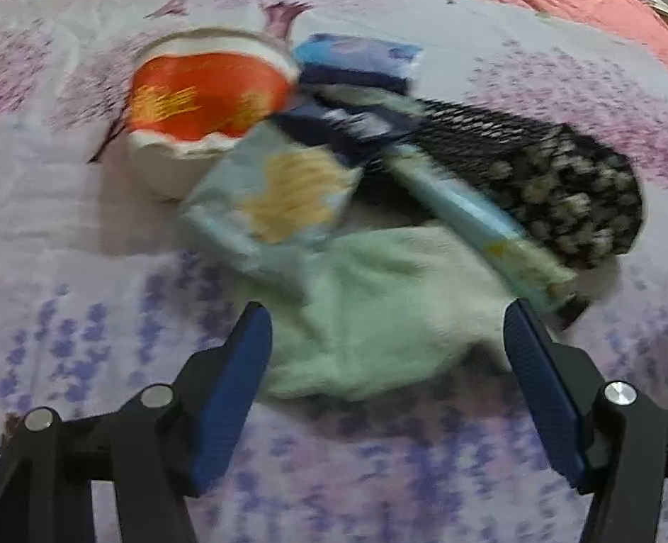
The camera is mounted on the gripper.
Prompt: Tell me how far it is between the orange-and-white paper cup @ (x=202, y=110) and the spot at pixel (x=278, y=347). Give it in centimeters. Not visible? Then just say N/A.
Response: 10.7 centimetres

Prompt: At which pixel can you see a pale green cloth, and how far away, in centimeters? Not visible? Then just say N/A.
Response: (x=386, y=316), 14.7 centimetres

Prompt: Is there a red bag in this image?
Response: no

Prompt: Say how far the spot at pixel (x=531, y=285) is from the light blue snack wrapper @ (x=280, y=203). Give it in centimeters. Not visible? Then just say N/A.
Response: 9.9 centimetres

